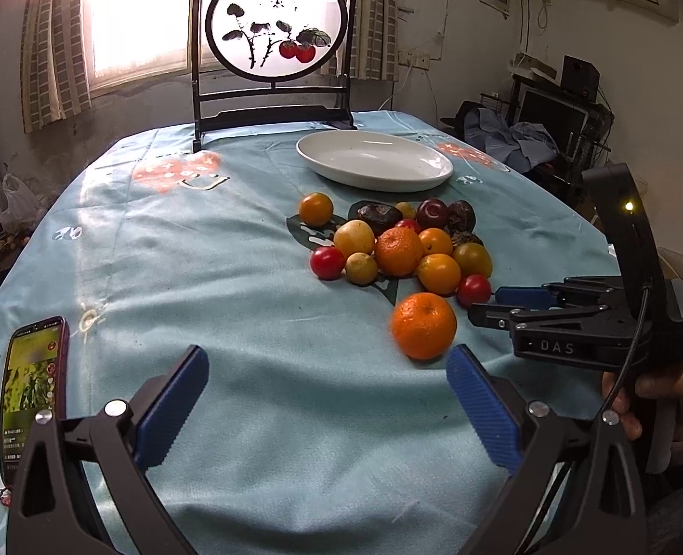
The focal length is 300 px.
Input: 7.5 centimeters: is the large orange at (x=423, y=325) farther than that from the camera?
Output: Yes.
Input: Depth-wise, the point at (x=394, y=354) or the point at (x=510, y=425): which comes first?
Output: The point at (x=510, y=425).
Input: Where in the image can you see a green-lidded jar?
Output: Not found.
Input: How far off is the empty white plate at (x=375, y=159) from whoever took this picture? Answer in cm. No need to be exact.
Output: ~49 centimeters.
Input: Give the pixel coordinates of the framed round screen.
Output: (x=273, y=48)
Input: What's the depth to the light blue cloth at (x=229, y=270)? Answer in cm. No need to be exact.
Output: ~25 centimeters.
